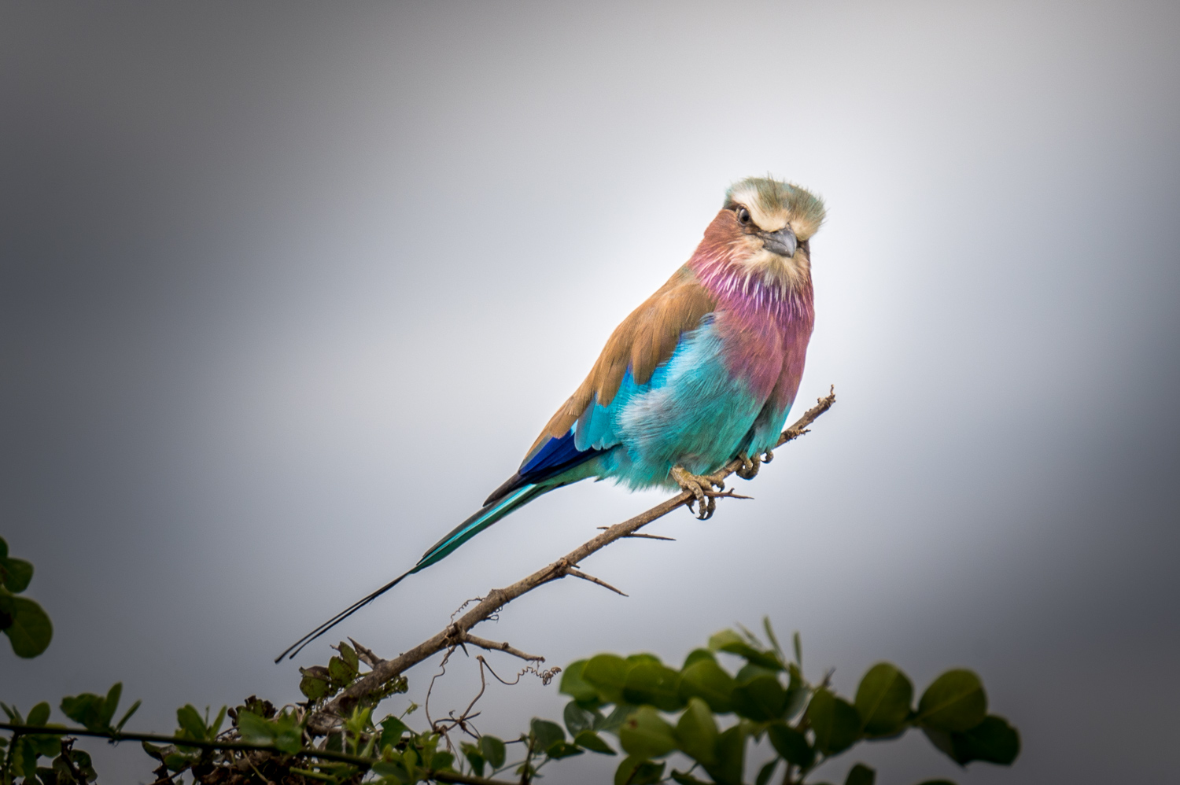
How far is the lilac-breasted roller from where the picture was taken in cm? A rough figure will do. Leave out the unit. 53
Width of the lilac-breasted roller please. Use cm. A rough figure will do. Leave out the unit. 9
